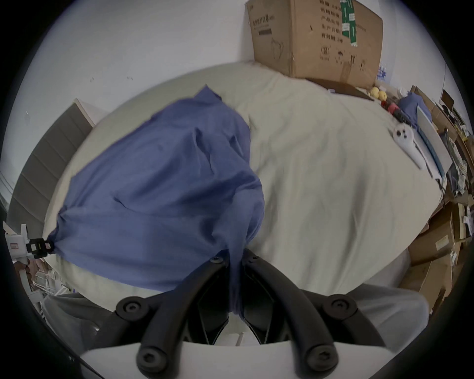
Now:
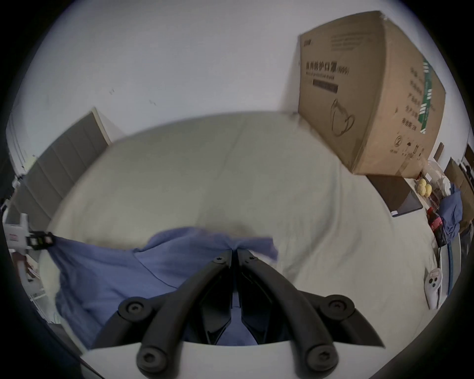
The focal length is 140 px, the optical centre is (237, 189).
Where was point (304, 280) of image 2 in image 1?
[251, 109]
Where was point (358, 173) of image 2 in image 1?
[297, 77]
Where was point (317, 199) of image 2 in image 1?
[259, 85]
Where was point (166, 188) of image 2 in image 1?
[155, 107]
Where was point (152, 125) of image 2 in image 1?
[131, 96]
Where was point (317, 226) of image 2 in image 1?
[258, 93]
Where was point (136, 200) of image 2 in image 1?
[132, 122]
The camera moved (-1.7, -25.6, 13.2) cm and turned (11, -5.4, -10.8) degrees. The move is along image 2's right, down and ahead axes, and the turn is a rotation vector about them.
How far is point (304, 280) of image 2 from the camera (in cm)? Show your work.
Same point in image 1: (251, 109)
Lens distortion: too large to triangulate
Estimated depth ≈ 17.4 cm
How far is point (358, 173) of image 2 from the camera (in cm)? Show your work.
Same point in image 1: (297, 77)
Lens distortion: too large to triangulate
Estimated depth ≈ 31.9 cm
